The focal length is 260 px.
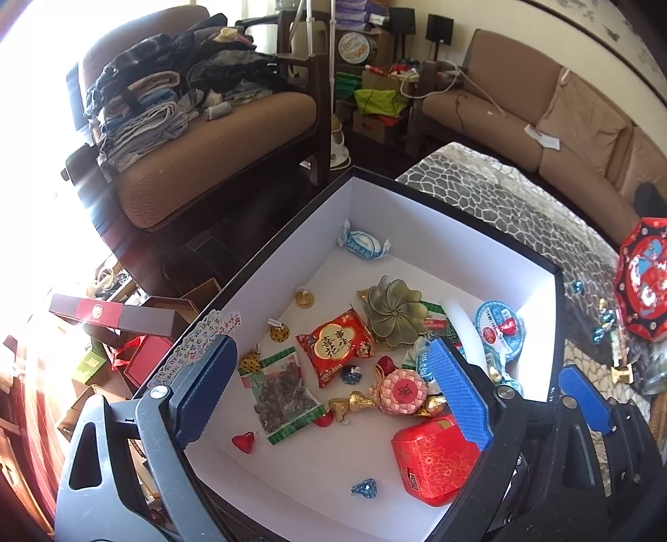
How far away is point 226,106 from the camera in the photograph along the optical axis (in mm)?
609

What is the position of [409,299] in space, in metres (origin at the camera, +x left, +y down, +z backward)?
(-0.093, 0.037, -0.298)

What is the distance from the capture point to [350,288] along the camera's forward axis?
0.321 m

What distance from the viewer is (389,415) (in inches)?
8.87

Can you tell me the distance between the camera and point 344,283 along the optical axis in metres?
0.326

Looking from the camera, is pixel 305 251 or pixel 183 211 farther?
pixel 183 211

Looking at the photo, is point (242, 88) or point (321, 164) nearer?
point (242, 88)

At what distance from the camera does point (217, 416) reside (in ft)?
0.713

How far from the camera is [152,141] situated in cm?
48.9

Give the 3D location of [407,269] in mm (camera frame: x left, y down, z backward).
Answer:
(-103, 1, -341)

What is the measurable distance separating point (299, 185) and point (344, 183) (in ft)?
2.819

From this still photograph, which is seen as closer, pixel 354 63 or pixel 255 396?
pixel 255 396

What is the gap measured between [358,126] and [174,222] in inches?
48.35

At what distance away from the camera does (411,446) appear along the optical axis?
15.5 centimetres

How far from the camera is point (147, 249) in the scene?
21.42 inches

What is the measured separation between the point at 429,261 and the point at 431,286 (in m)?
0.033

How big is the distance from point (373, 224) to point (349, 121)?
139.2 centimetres
